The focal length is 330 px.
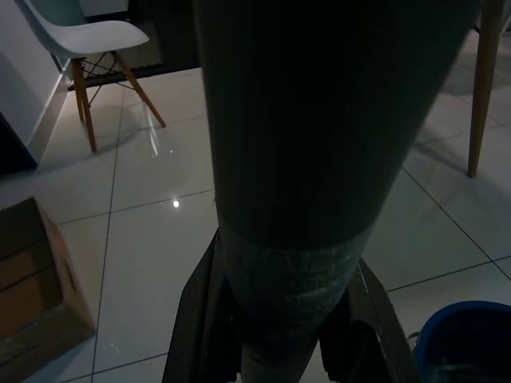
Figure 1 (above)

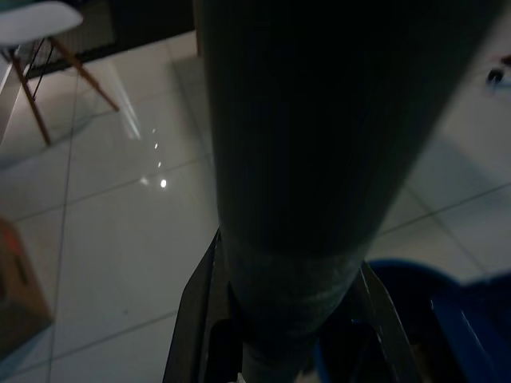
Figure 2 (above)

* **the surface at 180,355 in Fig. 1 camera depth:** 0.060 metres
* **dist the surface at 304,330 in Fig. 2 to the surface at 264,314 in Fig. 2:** 0.010 metres
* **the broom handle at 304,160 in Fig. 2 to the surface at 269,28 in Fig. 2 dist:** 0.018 metres
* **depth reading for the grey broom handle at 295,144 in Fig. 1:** 0.045 metres
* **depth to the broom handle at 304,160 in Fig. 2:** 0.046 metres
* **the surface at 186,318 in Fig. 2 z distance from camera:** 0.065 metres
